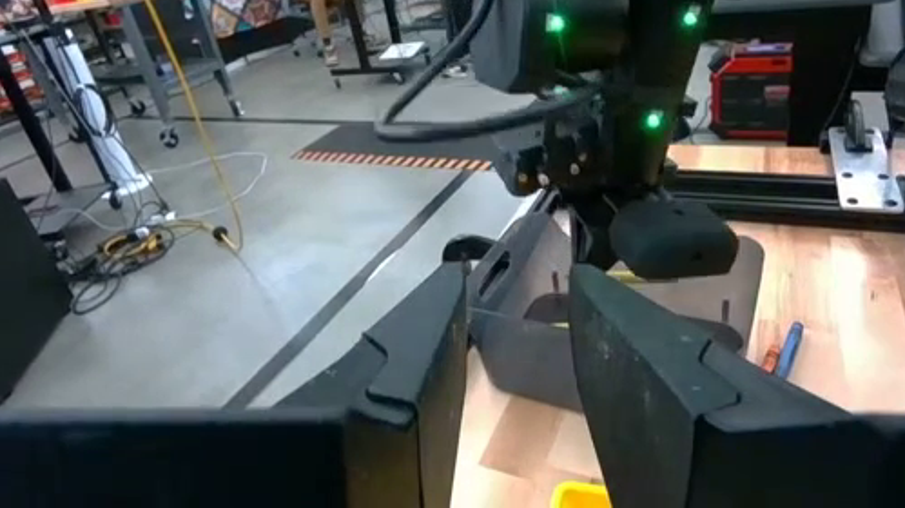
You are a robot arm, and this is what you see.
Identify whether the blue crayon is left or right of the gripper in the image.
a) right b) left
a) right
How far is it, along the gripper's heading, from the fingertips to the blue crayon?
a) 0.148 m b) 0.819 m c) 0.262 m d) 0.463 m
c) 0.262 m
